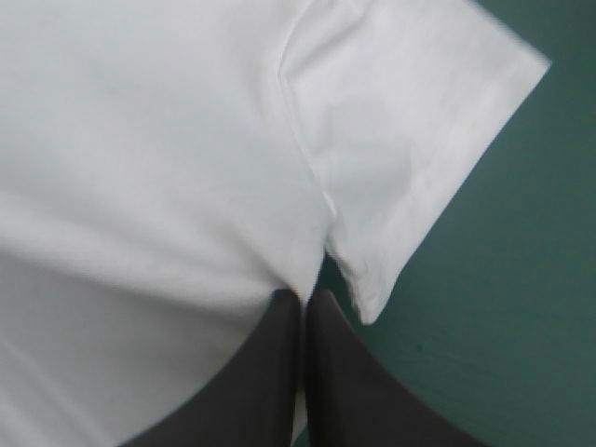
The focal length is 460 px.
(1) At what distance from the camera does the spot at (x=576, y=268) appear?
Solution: 10.1 in.
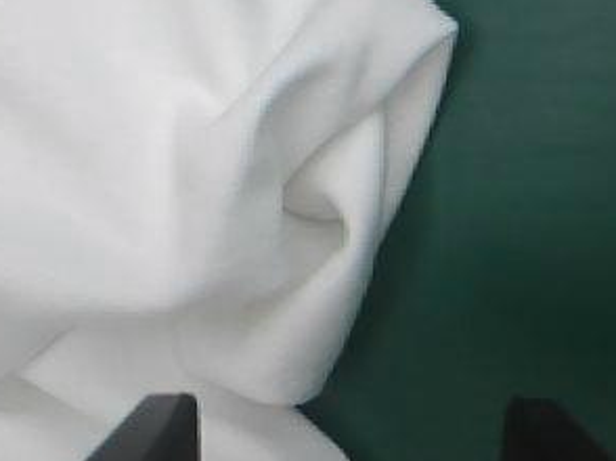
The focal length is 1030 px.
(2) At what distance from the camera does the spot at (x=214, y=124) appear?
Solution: 6.6 in.
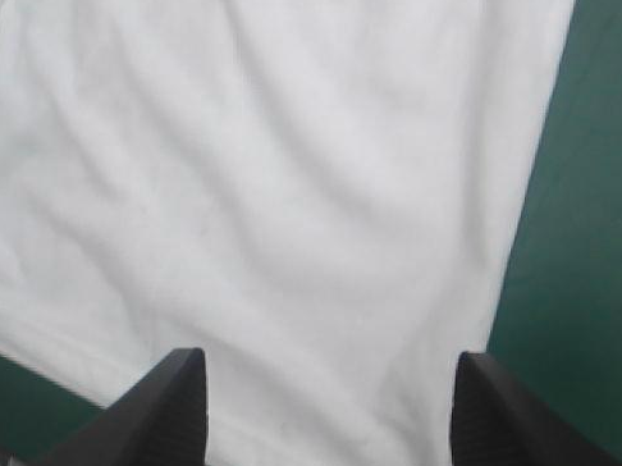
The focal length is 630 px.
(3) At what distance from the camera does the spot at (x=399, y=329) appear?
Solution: 10.5 in.
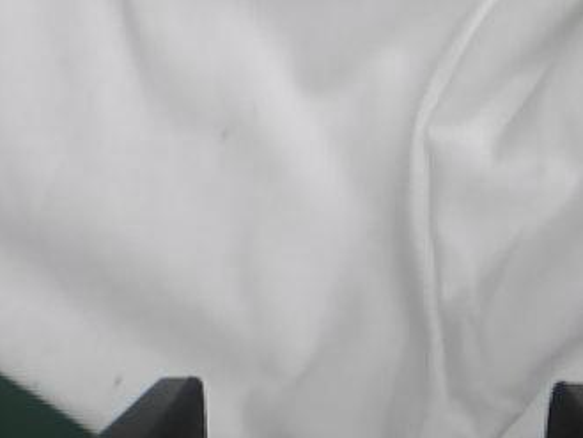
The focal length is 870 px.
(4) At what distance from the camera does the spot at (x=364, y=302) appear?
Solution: 9.2 in.
